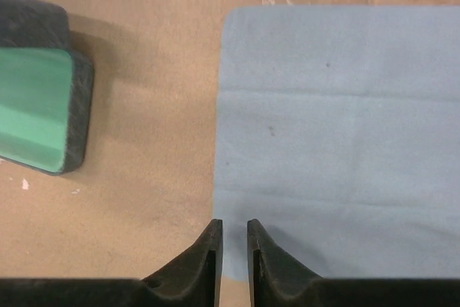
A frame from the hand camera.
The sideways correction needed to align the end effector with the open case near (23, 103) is 5 in to the left.
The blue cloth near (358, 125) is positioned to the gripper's right.
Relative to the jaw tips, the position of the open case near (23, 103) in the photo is higher.
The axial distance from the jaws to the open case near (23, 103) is 3 in.
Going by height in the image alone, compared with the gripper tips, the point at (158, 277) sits lower.
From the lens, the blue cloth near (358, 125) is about 6 in away.
